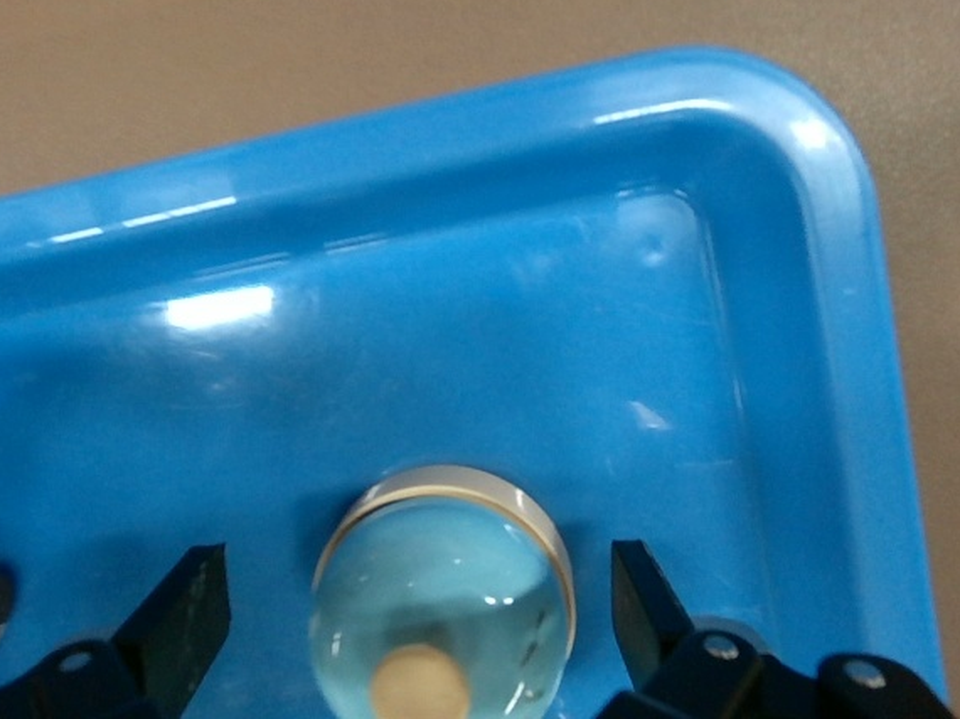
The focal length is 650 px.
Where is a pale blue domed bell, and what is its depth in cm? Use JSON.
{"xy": [442, 601], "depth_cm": 13.4}
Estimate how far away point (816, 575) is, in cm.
14.3
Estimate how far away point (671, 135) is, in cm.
12.8
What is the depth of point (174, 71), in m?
0.165
